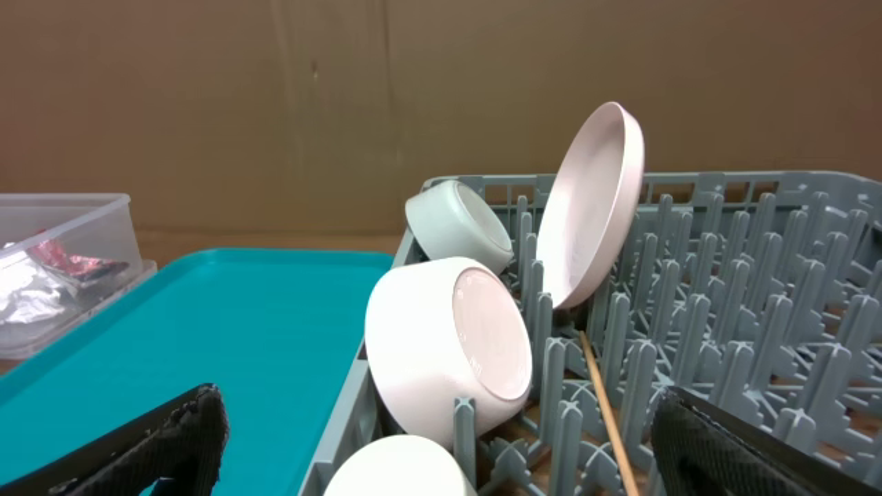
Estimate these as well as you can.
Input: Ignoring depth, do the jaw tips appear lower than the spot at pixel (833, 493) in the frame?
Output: No.
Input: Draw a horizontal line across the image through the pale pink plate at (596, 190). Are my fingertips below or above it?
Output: The fingertips appear below the pale pink plate at (596, 190) in the image.
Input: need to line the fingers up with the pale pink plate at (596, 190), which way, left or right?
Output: That's right.
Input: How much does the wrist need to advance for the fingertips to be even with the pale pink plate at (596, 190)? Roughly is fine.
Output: 0.32 m more.
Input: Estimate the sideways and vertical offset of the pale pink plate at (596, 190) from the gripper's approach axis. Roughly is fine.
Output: It's 0.14 m right and 0.05 m down.
